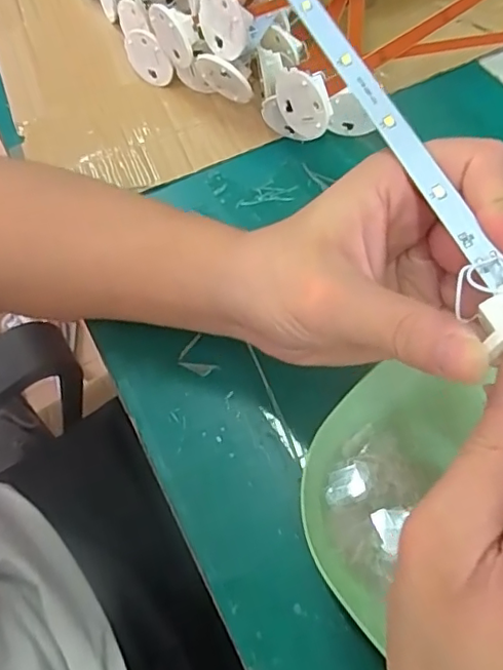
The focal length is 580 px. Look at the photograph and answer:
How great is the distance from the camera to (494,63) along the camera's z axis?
0.36m

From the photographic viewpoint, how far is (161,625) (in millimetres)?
450

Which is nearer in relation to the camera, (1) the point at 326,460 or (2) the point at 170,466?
(1) the point at 326,460

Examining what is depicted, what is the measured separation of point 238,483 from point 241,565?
3.4 centimetres

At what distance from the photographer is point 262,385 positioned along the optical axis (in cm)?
29.6

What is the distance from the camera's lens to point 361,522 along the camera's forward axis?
0.25 metres

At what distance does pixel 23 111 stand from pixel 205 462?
0.926ft

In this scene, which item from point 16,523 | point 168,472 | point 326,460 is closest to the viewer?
point 326,460

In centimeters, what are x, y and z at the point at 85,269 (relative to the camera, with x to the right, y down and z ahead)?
(-7.5, -3.2, 26.9)

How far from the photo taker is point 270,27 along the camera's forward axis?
0.34 m

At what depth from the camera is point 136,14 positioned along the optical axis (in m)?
0.38

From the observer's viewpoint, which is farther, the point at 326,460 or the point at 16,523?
the point at 16,523

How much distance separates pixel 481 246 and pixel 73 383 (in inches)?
17.13

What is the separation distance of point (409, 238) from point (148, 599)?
0.37 metres

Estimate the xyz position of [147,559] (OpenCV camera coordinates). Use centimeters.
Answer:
(-7.8, 17.0, 47.7)

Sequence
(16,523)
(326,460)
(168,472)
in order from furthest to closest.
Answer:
(16,523) > (168,472) > (326,460)

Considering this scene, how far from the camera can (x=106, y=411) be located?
0.55 meters

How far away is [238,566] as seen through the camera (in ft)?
0.86

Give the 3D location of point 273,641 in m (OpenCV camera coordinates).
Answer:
(0.010, 0.123, 0.251)

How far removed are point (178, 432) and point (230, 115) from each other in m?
0.21

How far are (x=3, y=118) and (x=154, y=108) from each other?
4.33 inches

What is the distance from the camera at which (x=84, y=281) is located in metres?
0.28
